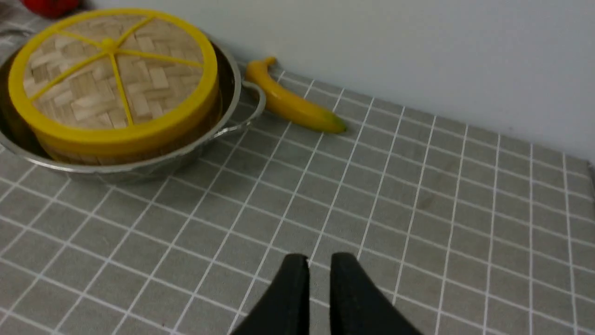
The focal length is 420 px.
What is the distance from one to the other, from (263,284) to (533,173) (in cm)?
56.8

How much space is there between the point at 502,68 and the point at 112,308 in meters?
0.522

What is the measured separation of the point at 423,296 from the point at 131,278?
297 millimetres

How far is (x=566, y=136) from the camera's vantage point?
23.08 inches

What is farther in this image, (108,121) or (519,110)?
(519,110)

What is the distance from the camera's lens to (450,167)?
1.825ft

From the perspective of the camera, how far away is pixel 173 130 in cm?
44.0

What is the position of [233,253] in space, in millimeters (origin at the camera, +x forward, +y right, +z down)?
(447, -77, 83)

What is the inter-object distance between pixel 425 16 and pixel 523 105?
185 millimetres

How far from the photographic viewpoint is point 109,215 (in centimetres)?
45.9

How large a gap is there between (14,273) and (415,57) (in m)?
0.521

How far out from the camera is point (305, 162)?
0.533 m

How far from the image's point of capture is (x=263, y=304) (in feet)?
0.290

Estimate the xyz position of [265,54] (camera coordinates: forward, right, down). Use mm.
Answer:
(640, -63, -183)

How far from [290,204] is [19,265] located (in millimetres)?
281

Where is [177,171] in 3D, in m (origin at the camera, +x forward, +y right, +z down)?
(0.503, -0.153, -0.004)

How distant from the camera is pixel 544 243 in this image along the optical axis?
0.501 meters

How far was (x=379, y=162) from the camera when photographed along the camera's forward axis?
547 mm

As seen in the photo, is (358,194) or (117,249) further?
(358,194)

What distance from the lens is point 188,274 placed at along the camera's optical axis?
0.428 meters
